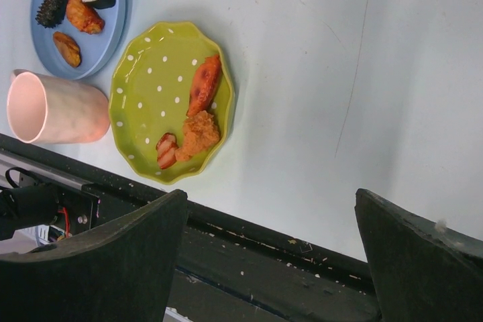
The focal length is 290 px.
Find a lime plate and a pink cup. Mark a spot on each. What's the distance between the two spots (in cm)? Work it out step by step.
Lime plate: pixel (164, 56), depth ≈ 36.4 cm
Pink cup: pixel (57, 107), depth ≈ 34.8 cm
Offset across the image ≈ 14.2 cm
Depth offset = 36.4 - 34.8 = 1.6 cm
Straight-line distance = √(offset across the image² + depth offset²) = √(14.2² + 1.6²) = 14.3 cm
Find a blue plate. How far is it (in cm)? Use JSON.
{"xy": [96, 45], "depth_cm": 41.9}
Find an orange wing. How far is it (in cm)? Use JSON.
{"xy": [205, 80], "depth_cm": 31.1}
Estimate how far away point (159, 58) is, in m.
0.367
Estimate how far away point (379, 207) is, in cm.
11.7
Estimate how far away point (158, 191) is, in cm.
39.4
